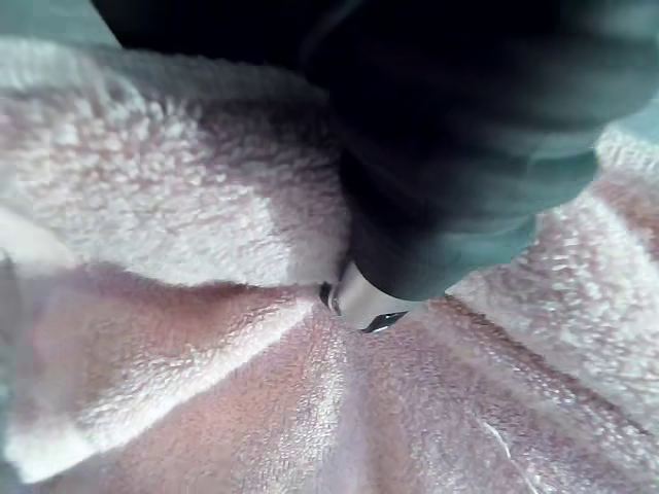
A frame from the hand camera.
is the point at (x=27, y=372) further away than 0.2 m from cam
no
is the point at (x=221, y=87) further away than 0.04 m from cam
yes
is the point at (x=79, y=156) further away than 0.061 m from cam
yes
